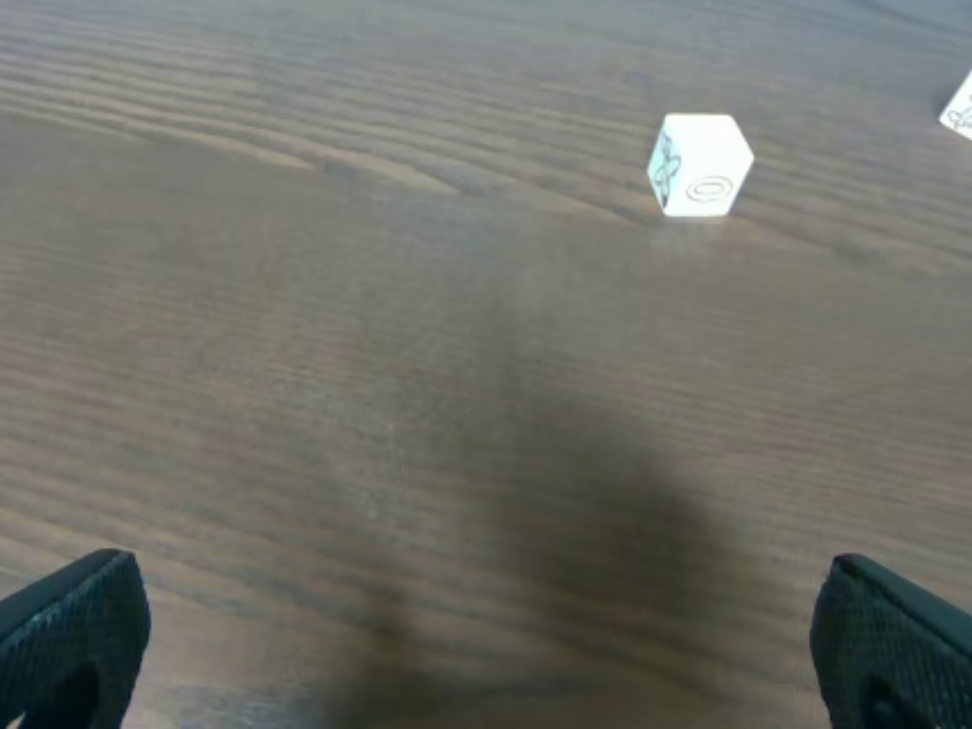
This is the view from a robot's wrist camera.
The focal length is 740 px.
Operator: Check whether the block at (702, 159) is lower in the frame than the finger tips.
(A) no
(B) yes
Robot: (A)
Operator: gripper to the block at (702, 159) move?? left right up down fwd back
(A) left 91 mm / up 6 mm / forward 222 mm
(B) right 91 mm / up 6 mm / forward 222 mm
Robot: (B)
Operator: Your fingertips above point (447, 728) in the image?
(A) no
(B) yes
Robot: (B)
